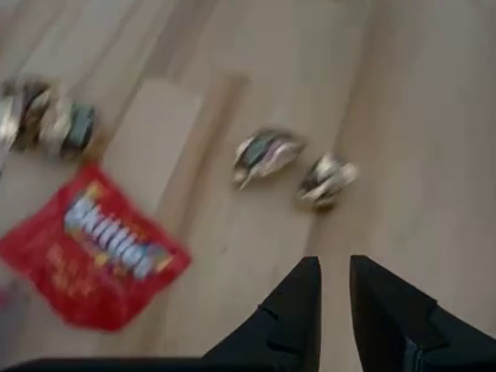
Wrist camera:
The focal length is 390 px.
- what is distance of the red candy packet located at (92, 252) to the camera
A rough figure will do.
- 0.21 m
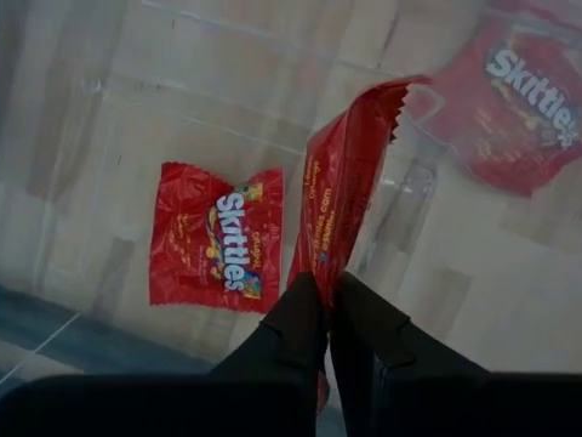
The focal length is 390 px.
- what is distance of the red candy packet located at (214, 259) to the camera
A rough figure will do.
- 0.21 m
